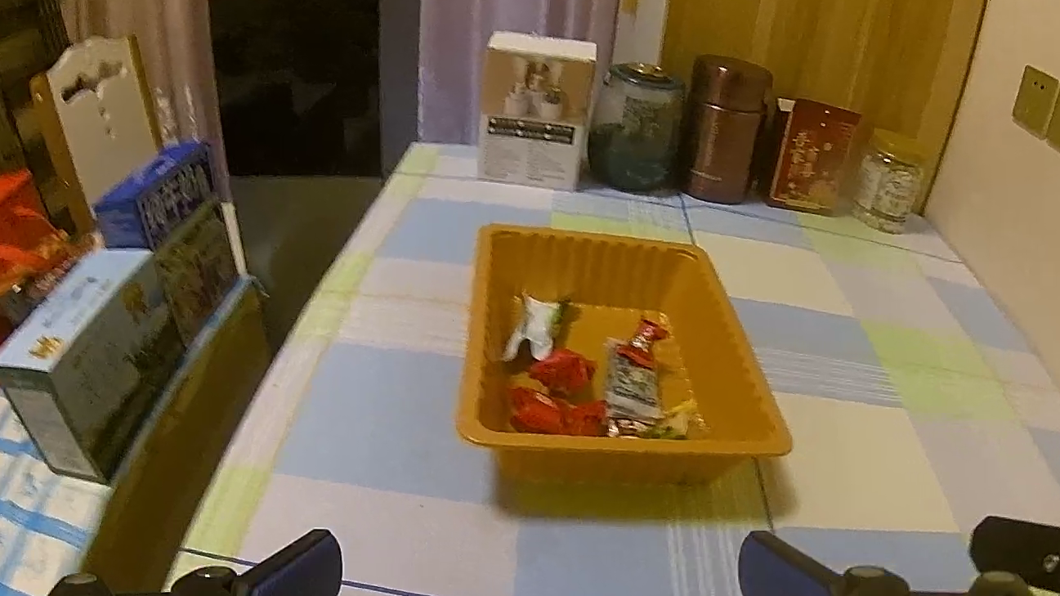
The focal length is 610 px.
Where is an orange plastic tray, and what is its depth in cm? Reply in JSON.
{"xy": [614, 281], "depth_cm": 56.4}
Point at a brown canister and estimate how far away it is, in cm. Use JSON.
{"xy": [727, 96], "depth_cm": 70.2}
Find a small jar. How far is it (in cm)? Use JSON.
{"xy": [895, 159], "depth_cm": 73.0}
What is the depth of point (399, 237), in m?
0.640
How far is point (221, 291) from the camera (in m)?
0.965
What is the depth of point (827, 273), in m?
0.676
